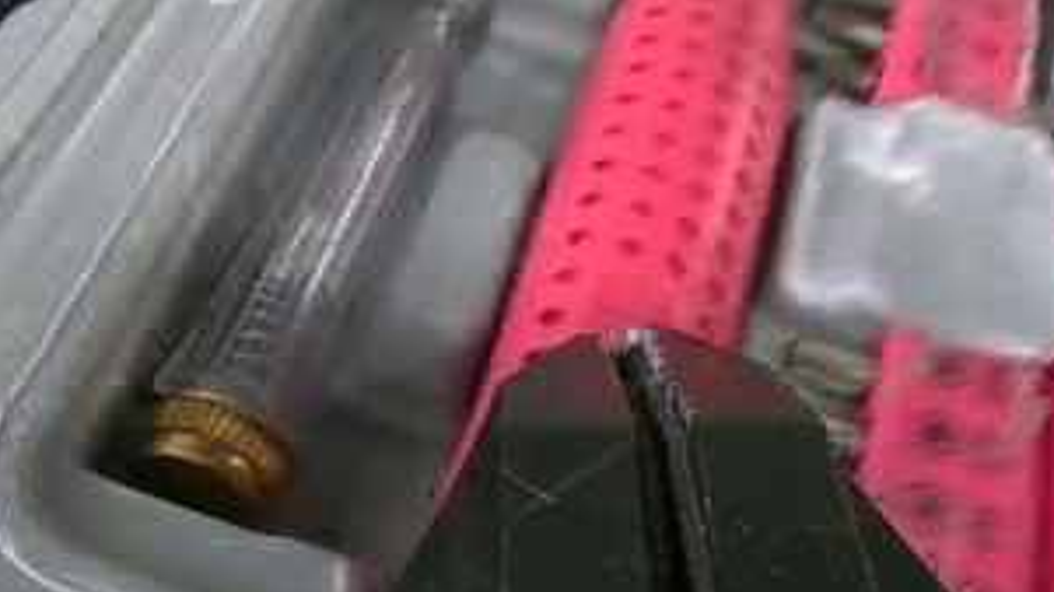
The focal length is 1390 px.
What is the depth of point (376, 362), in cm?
12.6
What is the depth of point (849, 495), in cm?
7.3
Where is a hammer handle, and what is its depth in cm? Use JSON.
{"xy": [667, 190], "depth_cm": 13.5}
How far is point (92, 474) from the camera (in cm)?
10.7
